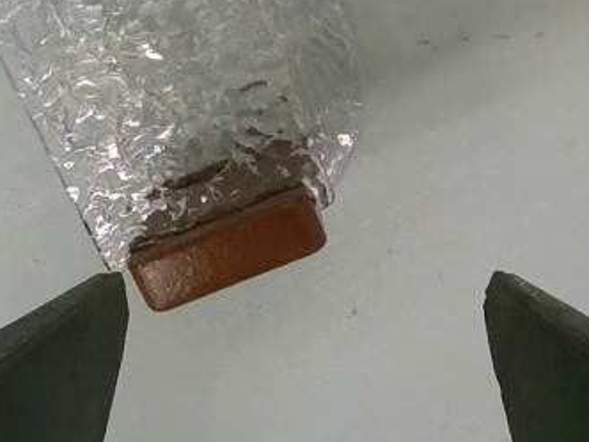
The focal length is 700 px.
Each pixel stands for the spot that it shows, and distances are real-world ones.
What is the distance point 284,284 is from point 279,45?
103mm

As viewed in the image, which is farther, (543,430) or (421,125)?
(421,125)

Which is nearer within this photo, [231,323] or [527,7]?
[527,7]

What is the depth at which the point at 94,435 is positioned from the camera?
0.418ft

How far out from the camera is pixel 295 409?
32.6 centimetres

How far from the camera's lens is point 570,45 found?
27.3 cm

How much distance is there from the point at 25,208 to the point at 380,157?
0.148 m

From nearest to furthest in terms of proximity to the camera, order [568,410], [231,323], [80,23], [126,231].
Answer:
1. [568,410]
2. [80,23]
3. [126,231]
4. [231,323]

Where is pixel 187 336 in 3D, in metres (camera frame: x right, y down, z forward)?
(-0.048, 0.051, 0.311)

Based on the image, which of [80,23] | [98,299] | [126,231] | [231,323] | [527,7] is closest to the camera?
[98,299]

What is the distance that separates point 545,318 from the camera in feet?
0.370

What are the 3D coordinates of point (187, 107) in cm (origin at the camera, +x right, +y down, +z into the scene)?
(-3.2, -3.3, 20.5)

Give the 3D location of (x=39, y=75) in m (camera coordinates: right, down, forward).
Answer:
(-0.073, -0.042, 0.200)

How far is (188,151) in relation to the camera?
0.686 feet

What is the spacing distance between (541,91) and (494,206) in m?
0.052

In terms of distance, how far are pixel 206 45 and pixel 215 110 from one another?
0.019 meters

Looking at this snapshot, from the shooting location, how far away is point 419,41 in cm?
27.1

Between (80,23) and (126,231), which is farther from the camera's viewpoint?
(126,231)

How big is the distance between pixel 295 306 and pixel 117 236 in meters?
0.112

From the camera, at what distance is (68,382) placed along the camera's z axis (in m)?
0.115

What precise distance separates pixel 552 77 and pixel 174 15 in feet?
0.527

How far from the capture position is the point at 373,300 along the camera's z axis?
308mm

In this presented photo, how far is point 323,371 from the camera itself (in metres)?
0.319
